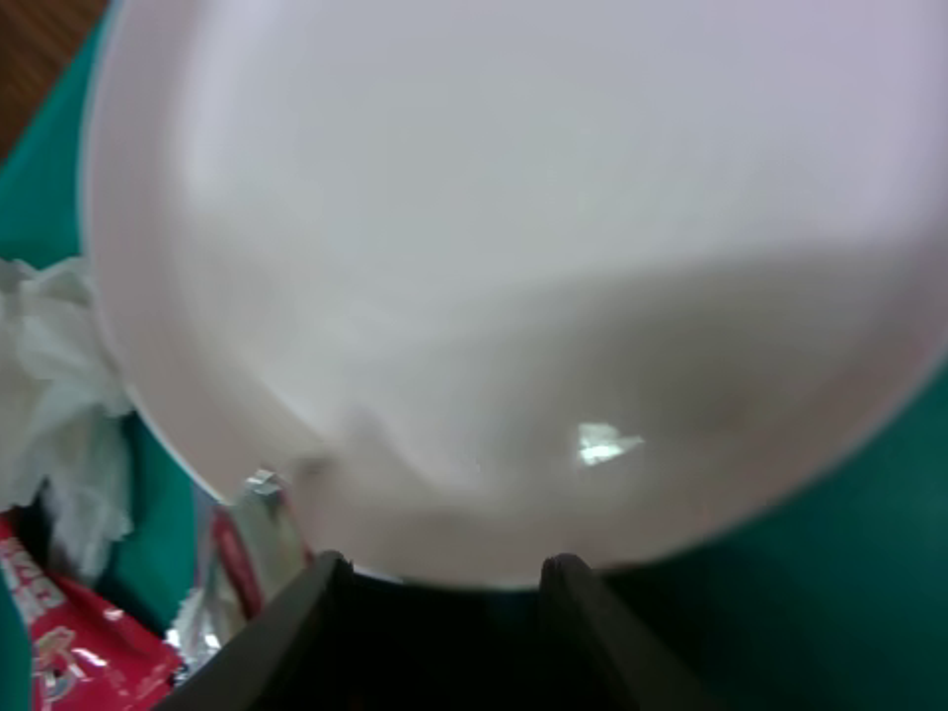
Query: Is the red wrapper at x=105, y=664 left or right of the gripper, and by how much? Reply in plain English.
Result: 3.0 inches to the left.
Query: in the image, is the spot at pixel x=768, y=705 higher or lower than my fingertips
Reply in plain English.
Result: The spot at pixel x=768, y=705 is lower in the image.
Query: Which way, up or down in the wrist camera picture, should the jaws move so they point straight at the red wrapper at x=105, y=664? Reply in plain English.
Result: Head down to aim at the red wrapper at x=105, y=664.
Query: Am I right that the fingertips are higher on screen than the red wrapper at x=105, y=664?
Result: Yes.
